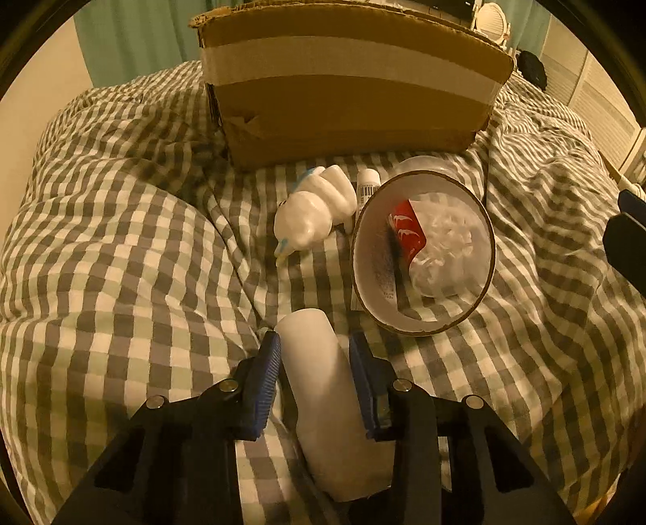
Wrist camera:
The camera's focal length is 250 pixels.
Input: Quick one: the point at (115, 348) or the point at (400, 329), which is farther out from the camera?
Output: The point at (400, 329)
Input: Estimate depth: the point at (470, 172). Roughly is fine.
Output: About 21cm
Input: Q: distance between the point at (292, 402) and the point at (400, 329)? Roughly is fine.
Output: About 7cm
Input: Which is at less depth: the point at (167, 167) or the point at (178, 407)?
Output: The point at (178, 407)
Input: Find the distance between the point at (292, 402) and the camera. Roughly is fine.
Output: About 12cm
